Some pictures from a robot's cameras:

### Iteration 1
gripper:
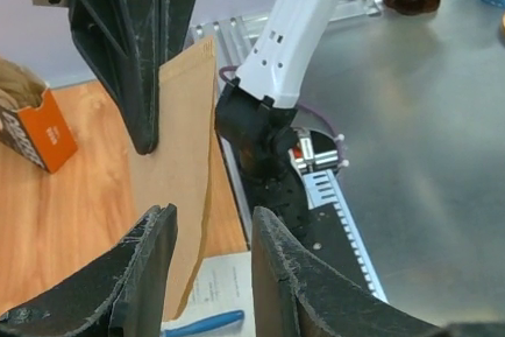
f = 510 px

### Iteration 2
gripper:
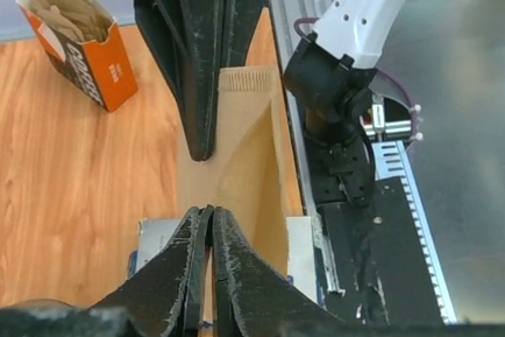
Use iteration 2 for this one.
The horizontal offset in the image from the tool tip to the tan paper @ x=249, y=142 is 1.4 cm to the right.
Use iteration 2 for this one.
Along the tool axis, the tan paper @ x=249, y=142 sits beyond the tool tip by 3.6 cm.
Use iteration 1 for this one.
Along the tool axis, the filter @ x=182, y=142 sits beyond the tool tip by 4.4 cm.
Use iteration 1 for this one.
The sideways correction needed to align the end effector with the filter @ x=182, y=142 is 1.0 cm to the left.
